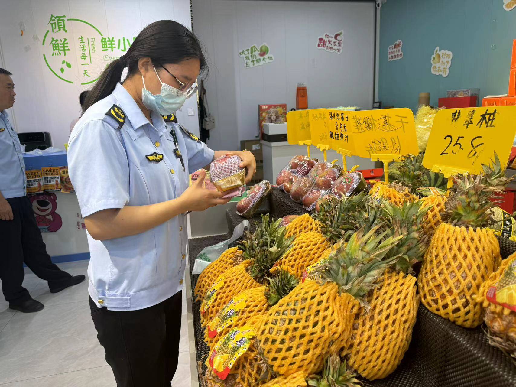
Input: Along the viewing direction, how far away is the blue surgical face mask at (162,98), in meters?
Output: 1.126
